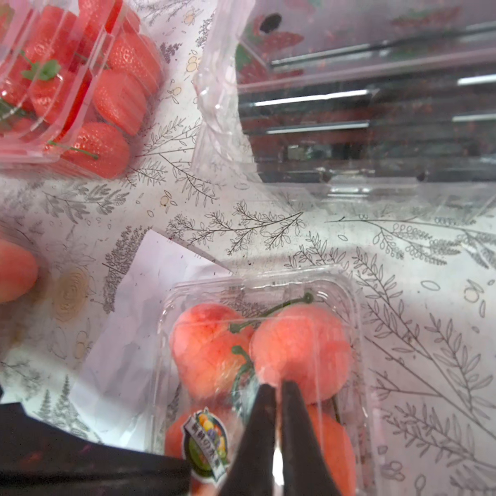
1. The flat white sticker sheet at (142, 301) sits on which side of the fingers, left or right?
Looks like left.
2. So how far away from us is the flat white sticker sheet at (142, 301) in this picture?
Roughly 7.4 inches.
